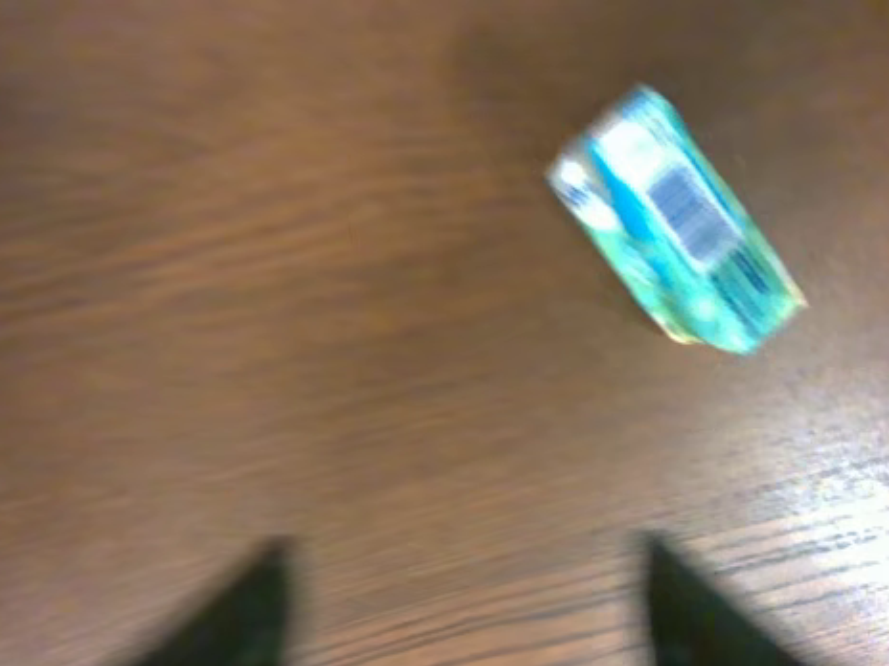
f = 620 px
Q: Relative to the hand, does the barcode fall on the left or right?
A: right
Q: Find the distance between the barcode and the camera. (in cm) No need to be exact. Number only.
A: 17
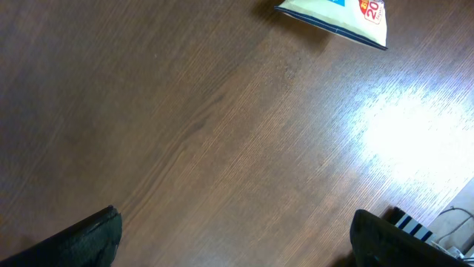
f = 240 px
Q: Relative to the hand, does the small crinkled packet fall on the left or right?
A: right
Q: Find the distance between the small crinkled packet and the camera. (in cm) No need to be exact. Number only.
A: 27
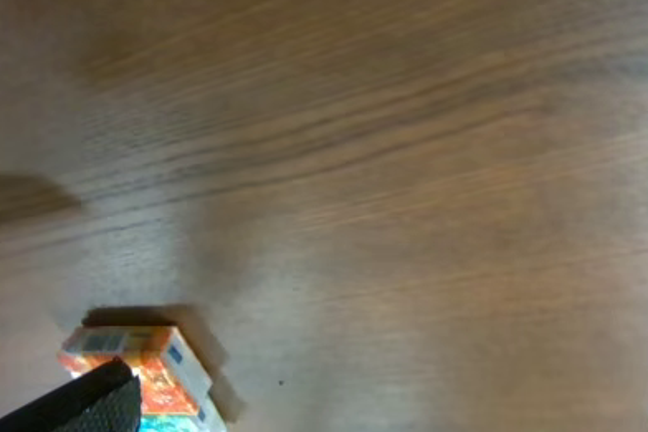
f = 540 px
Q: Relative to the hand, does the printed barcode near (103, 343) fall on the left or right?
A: left
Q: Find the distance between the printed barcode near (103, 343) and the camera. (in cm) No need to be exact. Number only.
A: 31
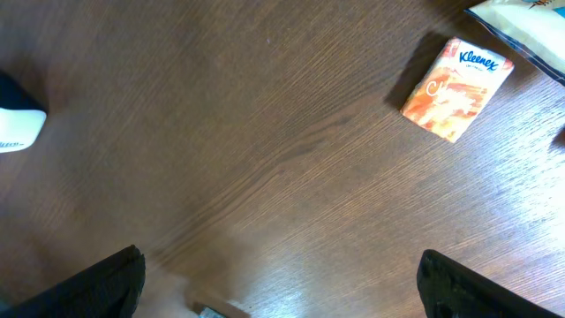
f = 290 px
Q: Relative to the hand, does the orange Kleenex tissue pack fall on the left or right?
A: right
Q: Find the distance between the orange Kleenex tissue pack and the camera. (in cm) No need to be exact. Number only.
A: 23
